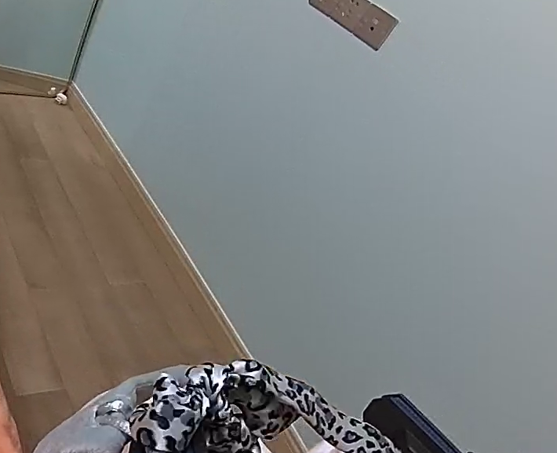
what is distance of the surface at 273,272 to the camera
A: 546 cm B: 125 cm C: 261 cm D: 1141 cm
B

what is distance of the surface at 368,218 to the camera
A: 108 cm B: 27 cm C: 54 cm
A

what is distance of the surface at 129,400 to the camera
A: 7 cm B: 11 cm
B

